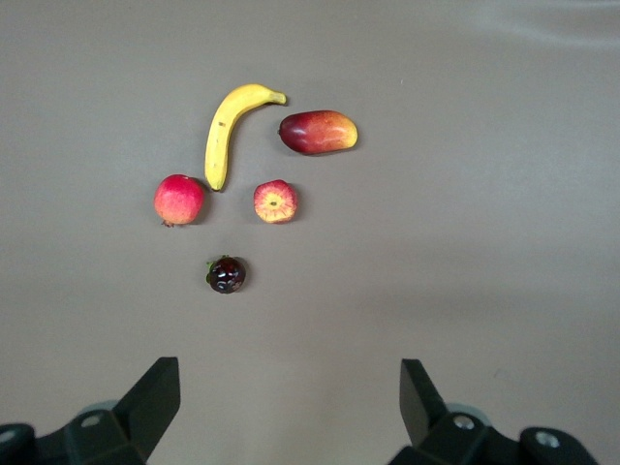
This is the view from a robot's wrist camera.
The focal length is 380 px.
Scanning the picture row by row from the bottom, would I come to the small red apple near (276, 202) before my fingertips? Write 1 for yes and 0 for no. 0
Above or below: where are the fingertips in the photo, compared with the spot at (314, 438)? above
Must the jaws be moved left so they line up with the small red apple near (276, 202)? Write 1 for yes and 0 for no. 1
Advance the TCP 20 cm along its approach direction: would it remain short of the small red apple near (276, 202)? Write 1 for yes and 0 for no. 1
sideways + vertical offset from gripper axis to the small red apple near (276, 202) left 4.6 cm, up 7.7 cm
